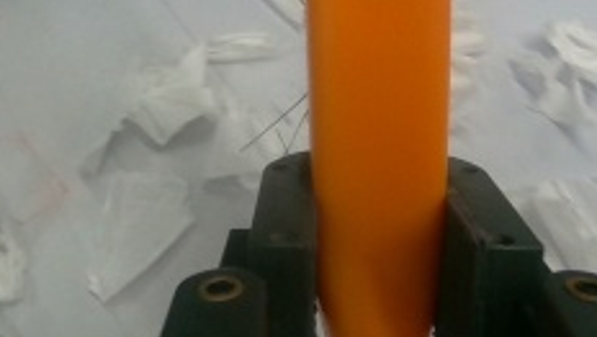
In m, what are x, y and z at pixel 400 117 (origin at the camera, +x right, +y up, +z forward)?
(0.016, 0.008, 0.085)

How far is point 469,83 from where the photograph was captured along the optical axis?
0.876 ft

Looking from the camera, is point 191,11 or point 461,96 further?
point 191,11

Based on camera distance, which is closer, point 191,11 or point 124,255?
point 124,255

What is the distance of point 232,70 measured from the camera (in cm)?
27.2

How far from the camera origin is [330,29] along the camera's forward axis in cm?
8.3

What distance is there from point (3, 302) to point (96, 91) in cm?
10.3

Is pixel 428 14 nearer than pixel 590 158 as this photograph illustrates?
Yes

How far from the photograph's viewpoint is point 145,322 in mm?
209

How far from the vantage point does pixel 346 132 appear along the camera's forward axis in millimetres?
86

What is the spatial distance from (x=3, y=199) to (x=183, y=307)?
200 mm

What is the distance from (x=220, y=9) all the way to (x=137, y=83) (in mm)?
66

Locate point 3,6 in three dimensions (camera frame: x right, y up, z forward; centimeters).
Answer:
(-15.2, 8.4, 29.4)

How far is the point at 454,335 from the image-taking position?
0.083 m

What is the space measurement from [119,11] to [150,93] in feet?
0.228

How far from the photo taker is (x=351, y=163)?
0.087 metres

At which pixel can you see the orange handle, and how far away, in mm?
(376,55), 83 mm

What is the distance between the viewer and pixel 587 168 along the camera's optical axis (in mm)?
245
